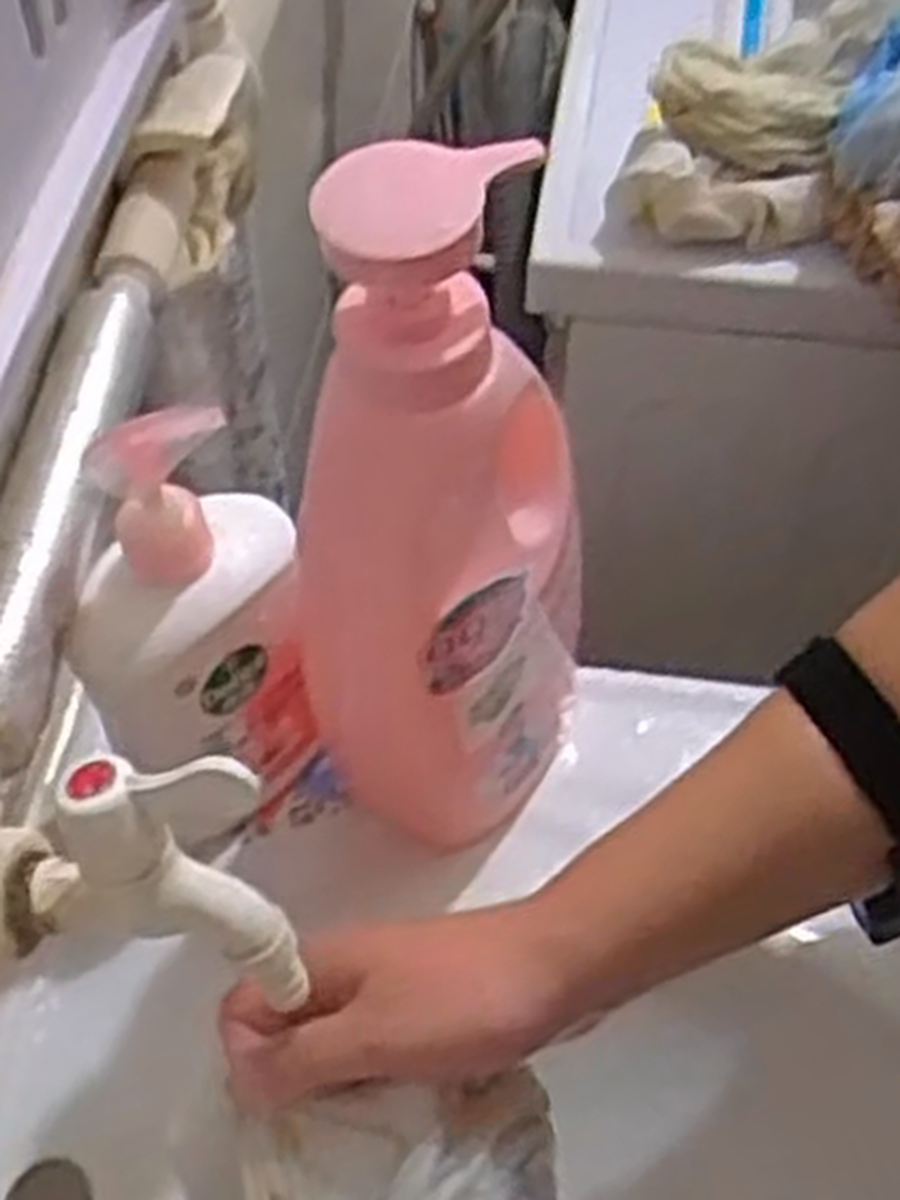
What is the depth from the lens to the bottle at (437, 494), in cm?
51.6
